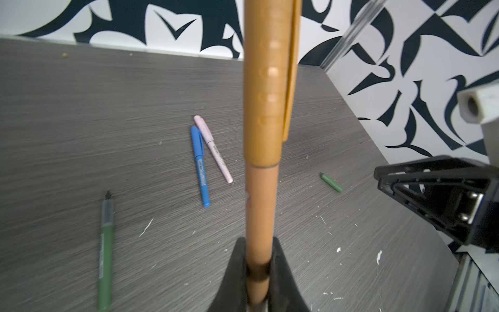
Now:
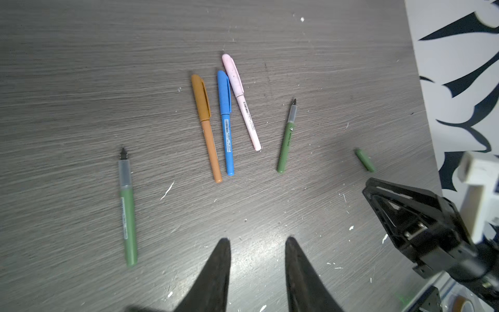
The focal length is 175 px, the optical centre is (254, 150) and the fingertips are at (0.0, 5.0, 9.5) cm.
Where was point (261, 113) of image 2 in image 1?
[230, 154]
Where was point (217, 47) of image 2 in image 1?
[190, 113]
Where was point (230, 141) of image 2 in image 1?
[204, 176]
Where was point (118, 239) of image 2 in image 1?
[93, 282]
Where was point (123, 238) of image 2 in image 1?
[97, 280]
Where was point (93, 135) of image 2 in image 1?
[82, 183]
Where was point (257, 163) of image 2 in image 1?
[231, 194]
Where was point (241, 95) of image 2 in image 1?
[211, 141]
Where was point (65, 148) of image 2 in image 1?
[56, 196]
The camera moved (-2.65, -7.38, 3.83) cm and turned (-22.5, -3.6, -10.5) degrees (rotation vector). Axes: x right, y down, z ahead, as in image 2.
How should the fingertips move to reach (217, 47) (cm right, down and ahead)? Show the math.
Same point in image 1: (190, 113)
Lens distortion: small, but non-square pixels can throw off triangulation
Depth ≈ 25.7 cm
Right of the camera ≈ -5.4 cm
Down from the camera ≈ -14.1 cm
From the fingertips = (right, down, depth) − fingertips = (-5.4, -14.1, 25.7) − (0.0, 5.0, 9.5) = (-5.4, -19.1, 16.2) cm
Between the fingers? no
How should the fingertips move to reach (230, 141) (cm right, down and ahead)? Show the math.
Same point in image 1: (204, 176)
Lens distortion: small
Without the rotation = (204, 176) rotated by (22.5, 3.6, 10.5) degrees = (217, 98)
Disparity in y = 98 − 141 = -43 px
Pixels from centre = 98 − 150 = -52 px
Depth = (focal length × move down − pixels from centre × move ahead) / disparity = (175 × (-7.38) − (-52) × 3.83) / (-43) = (-1291.5 − (-199.16)) / (-43) = -1092.34 / (-43) = 25.4 cm
Right of the camera = (x − centre x) × depth / focal length = (230 − 254) × 25.4 / 175 = -3.5 cm
Down from the camera = (y − centre y) × depth / focal length = (141 − 150) × 25.4 / 175 = -1.3 cm
From the fingertips = (right, down, depth) − fingertips = (-3.5, -1.3, 25.4) − (0.0, 5.0, 9.5) = (-3.5, -6.3, 15.9) cm
Between the fingers? no
